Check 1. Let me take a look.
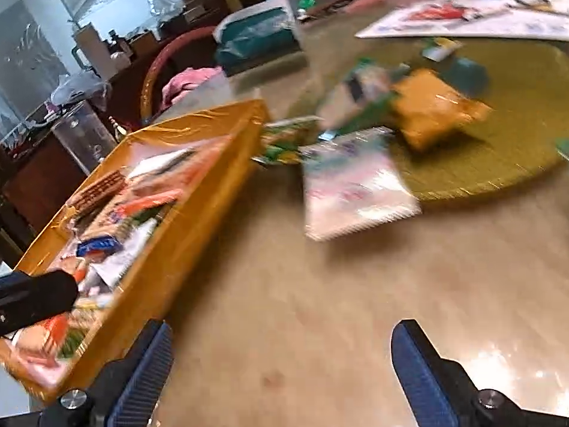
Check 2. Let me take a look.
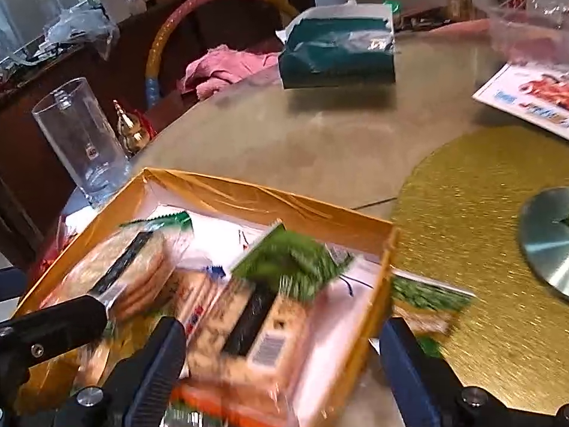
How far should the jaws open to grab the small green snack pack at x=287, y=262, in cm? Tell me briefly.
Maybe 4.9 cm.
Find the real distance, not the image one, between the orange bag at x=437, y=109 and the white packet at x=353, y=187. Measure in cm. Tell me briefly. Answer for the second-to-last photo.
Around 9.2 cm.
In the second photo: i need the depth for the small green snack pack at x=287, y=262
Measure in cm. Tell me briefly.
20.0 cm or so.
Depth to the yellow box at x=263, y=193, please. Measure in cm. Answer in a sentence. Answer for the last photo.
The yellow box at x=263, y=193 sits about 25.6 cm away.
